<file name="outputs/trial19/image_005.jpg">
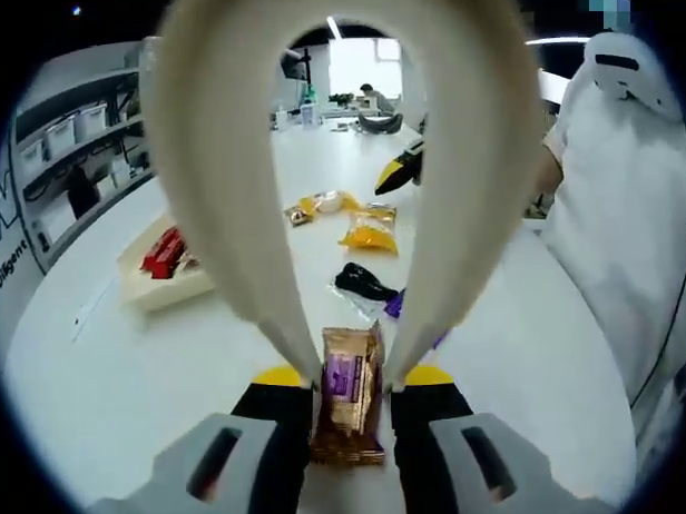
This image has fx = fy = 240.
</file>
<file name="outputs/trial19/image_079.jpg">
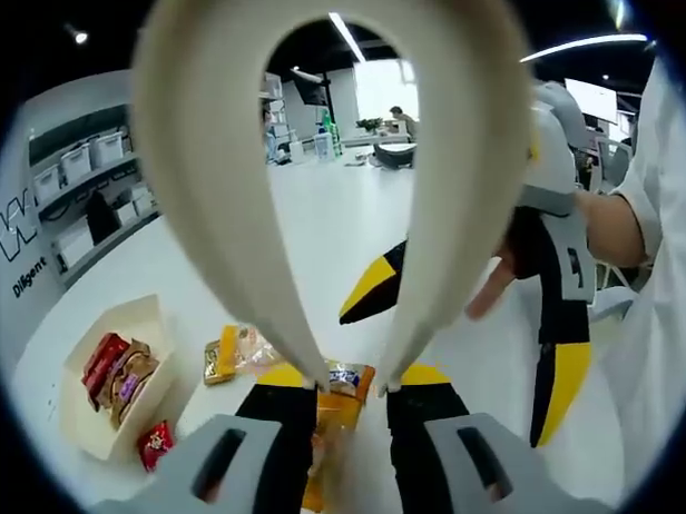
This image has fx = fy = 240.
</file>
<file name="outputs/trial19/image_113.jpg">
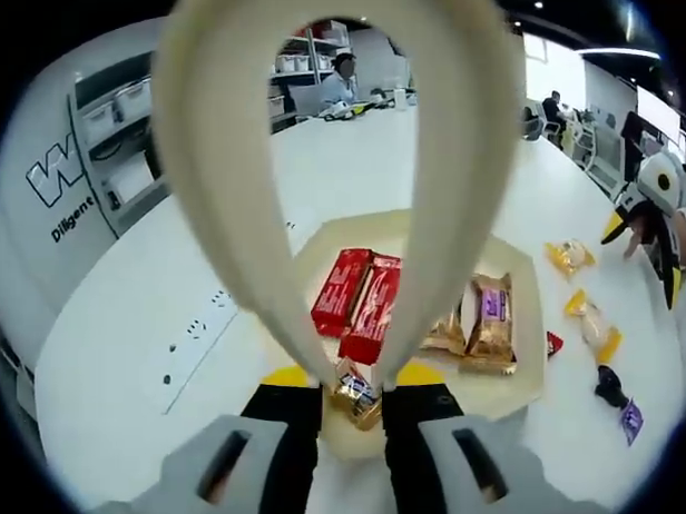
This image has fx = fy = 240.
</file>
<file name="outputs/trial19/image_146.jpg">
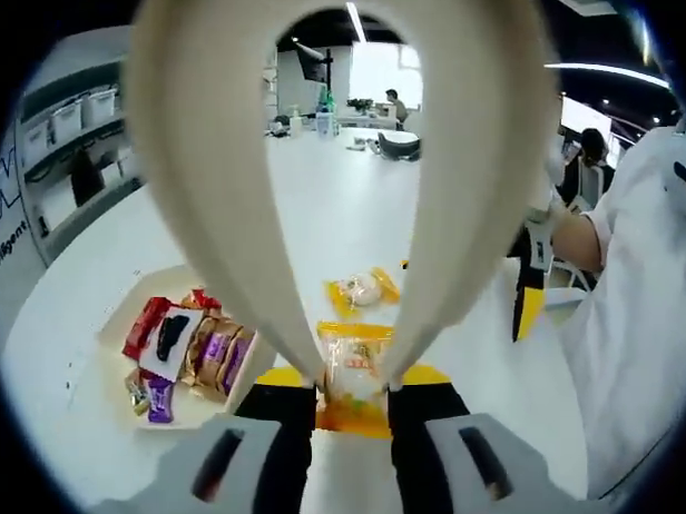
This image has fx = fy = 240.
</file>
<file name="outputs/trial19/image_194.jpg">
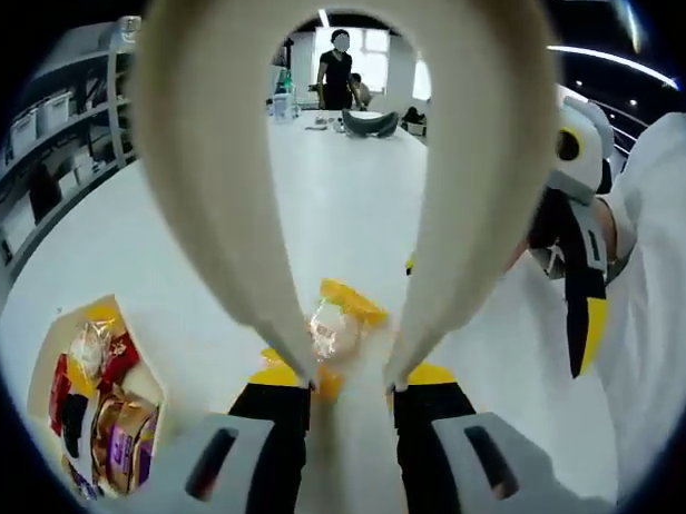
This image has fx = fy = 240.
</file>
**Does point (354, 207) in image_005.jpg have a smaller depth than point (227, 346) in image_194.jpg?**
No

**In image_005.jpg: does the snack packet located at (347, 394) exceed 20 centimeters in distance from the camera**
No

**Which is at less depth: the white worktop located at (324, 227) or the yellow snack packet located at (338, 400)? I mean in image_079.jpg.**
The yellow snack packet

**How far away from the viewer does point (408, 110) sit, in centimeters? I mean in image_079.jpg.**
345.8 centimeters

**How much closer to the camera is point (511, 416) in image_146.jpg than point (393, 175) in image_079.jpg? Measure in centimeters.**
49.8 centimeters

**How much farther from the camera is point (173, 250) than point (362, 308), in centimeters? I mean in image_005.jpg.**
4.7 centimeters

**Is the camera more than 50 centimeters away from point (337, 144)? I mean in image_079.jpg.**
Yes

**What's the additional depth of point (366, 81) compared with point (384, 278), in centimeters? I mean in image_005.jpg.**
318.4 centimeters

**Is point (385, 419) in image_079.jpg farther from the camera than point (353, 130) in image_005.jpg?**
No

